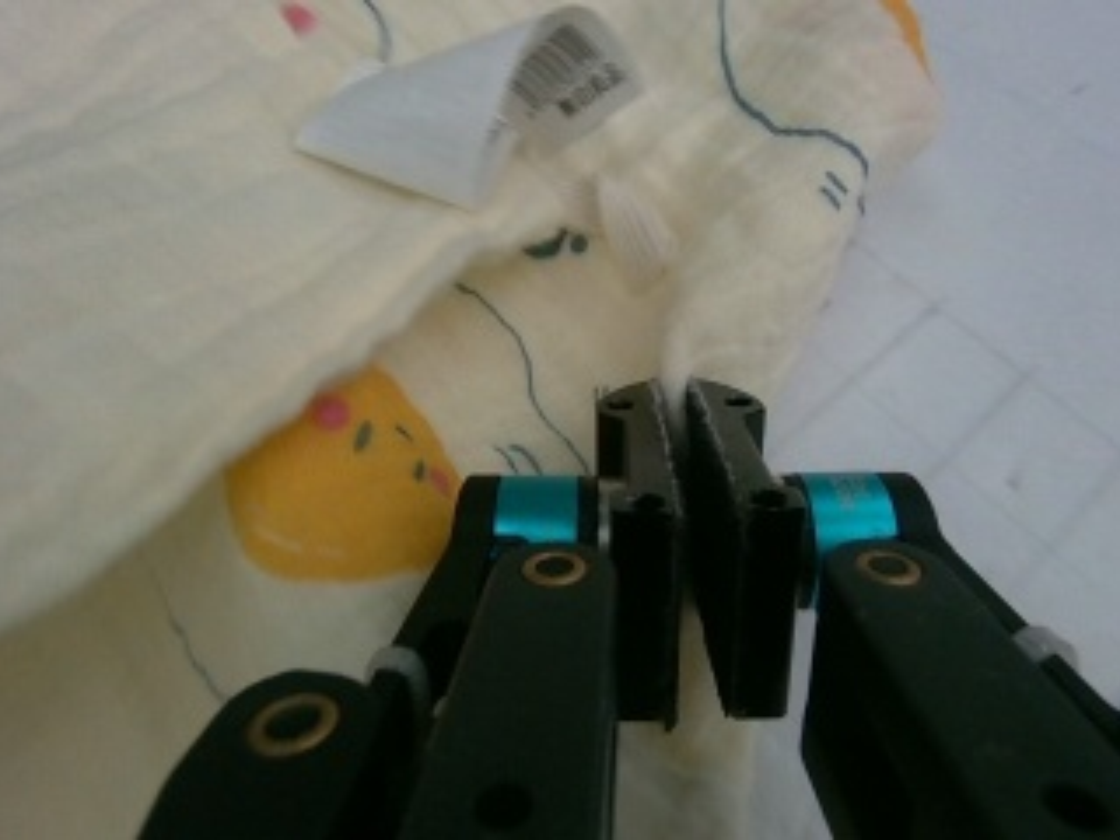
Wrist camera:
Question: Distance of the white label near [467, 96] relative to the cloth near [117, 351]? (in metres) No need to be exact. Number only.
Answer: 0.07

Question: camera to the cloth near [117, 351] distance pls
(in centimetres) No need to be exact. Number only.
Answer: 11

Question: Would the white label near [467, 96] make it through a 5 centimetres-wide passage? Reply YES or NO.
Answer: YES.

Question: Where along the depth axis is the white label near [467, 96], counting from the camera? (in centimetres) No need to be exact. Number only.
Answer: 13

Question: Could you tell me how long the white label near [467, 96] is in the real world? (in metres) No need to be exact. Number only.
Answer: 0.05

